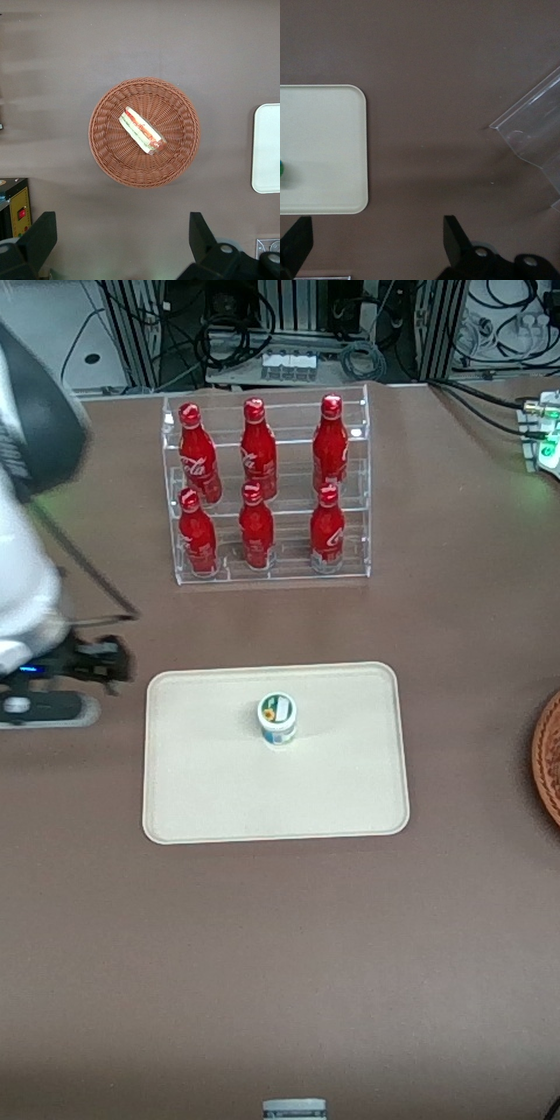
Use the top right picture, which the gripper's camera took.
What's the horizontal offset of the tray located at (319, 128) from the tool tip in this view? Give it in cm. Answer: 14.0 cm to the left
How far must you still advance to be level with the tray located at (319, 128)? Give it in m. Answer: 0.306 m
